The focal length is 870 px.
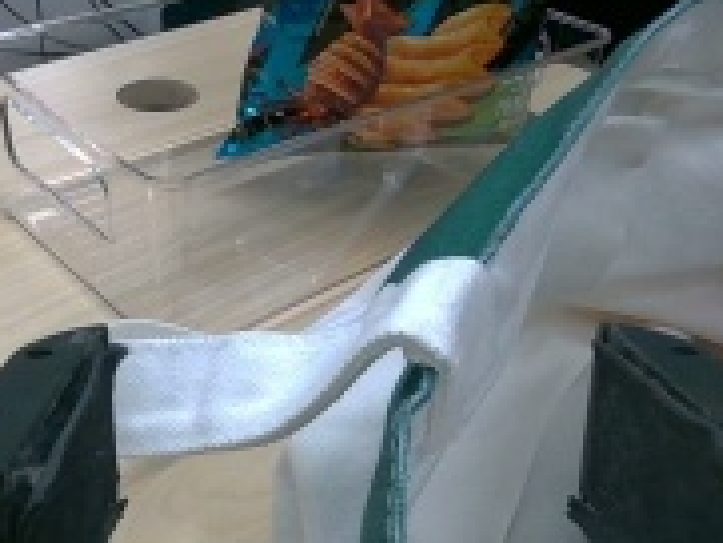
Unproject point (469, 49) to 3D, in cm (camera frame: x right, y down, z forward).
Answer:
(4.5, -9.5, 38.6)

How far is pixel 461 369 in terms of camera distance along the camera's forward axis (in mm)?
138

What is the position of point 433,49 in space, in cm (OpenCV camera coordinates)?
(3.0, -9.5, 38.2)

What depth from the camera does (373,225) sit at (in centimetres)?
38.0

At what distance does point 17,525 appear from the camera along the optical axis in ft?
0.214

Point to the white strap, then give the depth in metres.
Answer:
(237, 385), 0.152 metres

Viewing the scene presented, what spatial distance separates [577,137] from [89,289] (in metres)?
0.233

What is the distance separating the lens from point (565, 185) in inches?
7.06

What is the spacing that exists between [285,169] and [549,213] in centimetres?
15.2

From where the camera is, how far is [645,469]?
3.56 inches

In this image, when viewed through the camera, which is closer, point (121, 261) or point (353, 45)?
point (121, 261)

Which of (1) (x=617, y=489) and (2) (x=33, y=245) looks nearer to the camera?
(1) (x=617, y=489)

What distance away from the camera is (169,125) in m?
0.488

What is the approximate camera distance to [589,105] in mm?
181

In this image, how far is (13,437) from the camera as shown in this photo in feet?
0.235

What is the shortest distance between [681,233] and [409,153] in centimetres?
11.6

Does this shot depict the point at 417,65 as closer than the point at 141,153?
Yes

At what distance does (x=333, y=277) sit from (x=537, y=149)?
0.192 m
